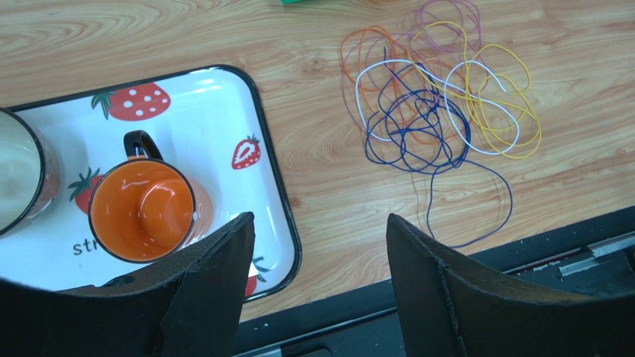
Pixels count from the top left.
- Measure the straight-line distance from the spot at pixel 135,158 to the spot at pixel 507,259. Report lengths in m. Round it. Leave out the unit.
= 0.44
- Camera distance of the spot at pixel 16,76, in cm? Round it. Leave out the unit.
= 35
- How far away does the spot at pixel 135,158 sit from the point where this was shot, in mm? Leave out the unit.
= 273
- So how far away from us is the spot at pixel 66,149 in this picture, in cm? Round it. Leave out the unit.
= 35
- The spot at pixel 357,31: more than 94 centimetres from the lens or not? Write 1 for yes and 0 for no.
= 0
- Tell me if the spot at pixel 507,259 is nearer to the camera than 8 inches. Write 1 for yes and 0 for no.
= 0
